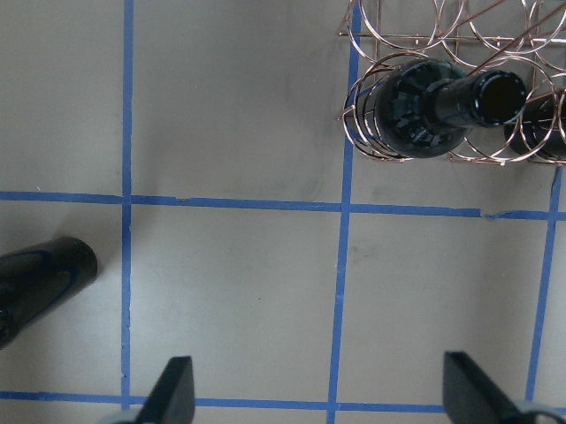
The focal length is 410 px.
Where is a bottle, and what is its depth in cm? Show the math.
Pixel: (44, 274)
Opposite edges: (11, 253), (52, 307)
Size in pixels = sqrt((52 - 11)^2 + (307 - 253)^2) = 68 px
Real size: about 6.0 cm
Distance from the camera = focal length * real size / size in pixels = 410 * 6.0 / 68 = 36.2 cm
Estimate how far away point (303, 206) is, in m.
0.459
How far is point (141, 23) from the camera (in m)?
0.433
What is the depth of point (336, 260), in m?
0.467
